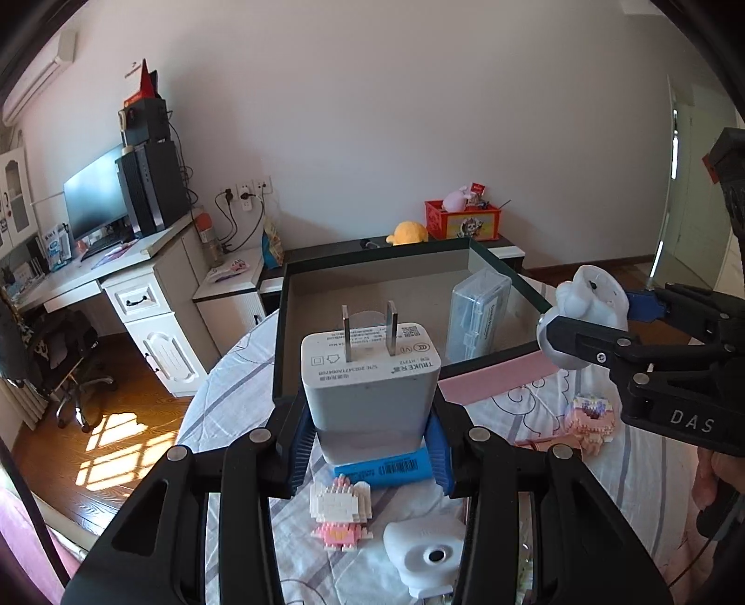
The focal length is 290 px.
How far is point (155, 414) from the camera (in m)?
1.045
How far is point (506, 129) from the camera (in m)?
1.200
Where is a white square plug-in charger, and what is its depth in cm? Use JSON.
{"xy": [370, 373], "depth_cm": 7.6}
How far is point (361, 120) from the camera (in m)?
1.116
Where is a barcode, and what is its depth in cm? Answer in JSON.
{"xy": [389, 470], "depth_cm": 18.9}
